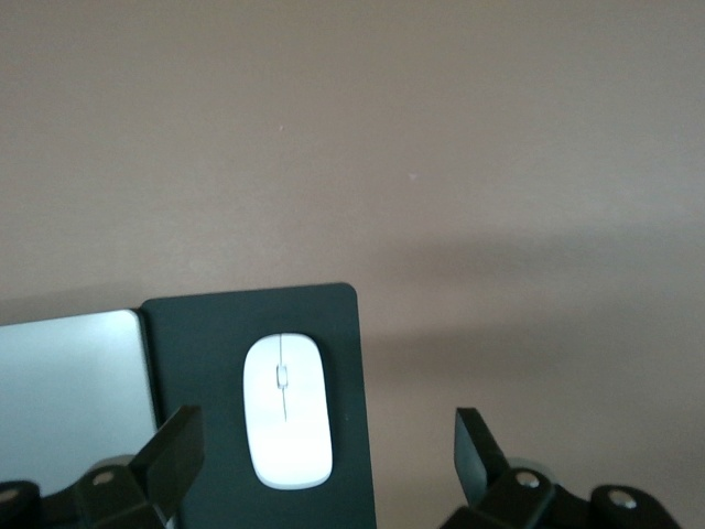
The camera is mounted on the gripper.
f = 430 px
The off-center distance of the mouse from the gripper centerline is 4 centimetres to the left.
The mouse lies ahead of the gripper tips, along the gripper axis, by 14 centimetres.
